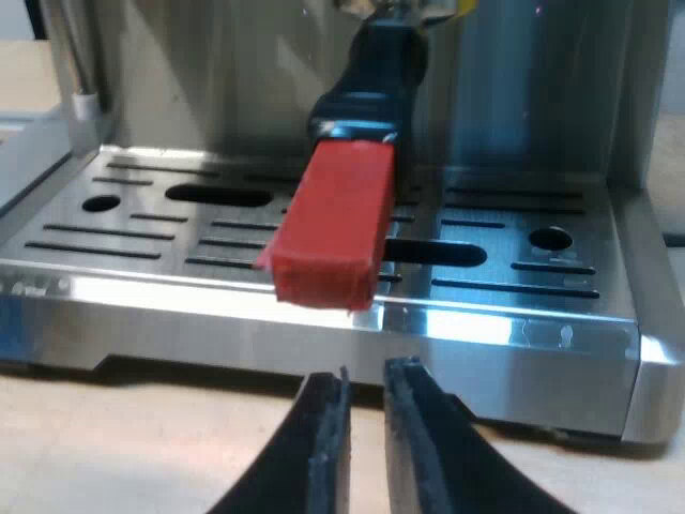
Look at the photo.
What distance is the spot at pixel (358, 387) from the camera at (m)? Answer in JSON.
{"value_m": 0.303}
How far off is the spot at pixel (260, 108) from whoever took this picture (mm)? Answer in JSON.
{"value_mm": 354}
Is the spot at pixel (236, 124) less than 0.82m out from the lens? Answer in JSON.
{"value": true}
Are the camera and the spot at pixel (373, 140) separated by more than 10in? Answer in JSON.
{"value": false}
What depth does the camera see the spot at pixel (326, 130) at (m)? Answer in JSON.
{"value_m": 0.163}
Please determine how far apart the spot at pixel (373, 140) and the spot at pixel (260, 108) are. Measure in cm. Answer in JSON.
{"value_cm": 20.7}
